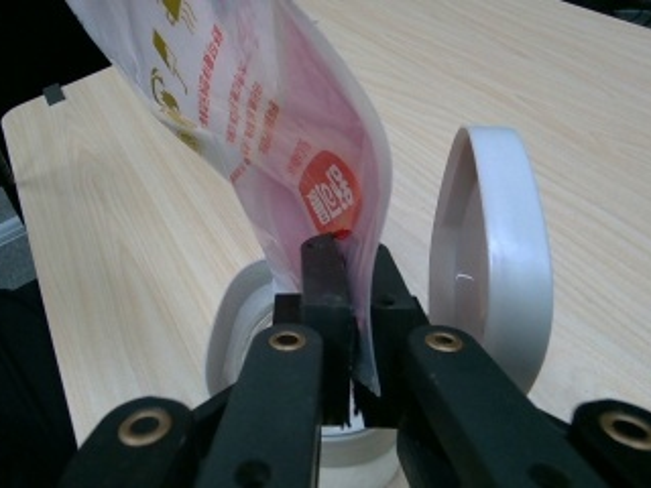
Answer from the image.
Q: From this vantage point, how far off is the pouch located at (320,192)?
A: 121 millimeters.
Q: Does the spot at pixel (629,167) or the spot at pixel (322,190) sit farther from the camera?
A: The spot at pixel (629,167).
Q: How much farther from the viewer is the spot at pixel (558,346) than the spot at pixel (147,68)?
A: 100 millimeters.
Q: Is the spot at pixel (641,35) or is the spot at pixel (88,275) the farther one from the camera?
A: The spot at pixel (641,35).
